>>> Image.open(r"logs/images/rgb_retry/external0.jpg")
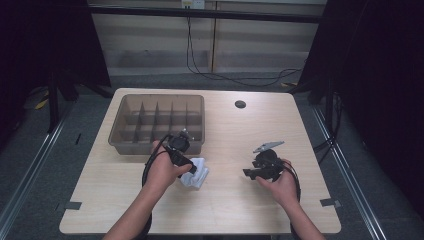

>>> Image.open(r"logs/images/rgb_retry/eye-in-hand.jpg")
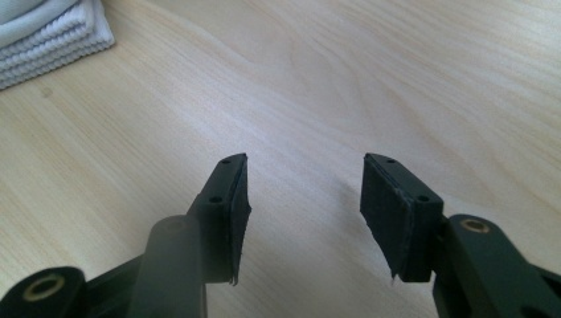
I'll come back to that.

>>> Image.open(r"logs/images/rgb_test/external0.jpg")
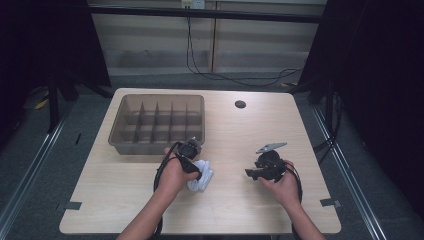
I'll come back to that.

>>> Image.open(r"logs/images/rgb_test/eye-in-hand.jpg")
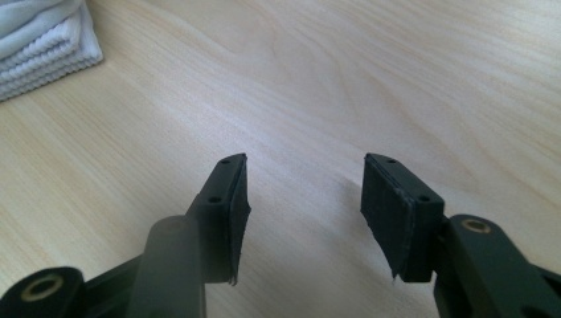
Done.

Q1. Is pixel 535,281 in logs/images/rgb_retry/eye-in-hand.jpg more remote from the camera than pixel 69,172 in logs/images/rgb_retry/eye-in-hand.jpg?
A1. no

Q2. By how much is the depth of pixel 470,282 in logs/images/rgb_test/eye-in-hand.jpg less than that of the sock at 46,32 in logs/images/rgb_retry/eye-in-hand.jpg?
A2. 8.4 centimetres

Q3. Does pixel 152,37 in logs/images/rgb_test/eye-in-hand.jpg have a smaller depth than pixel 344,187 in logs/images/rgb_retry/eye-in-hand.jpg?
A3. no

